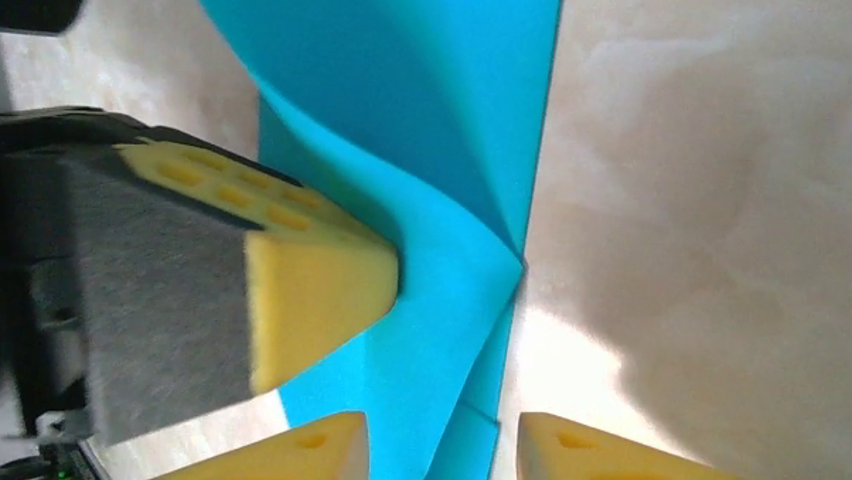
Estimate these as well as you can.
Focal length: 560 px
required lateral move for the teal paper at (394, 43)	left
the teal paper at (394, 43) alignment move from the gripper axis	11 millimeters to the left / 56 millimeters up
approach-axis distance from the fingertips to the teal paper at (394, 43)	59 millimeters
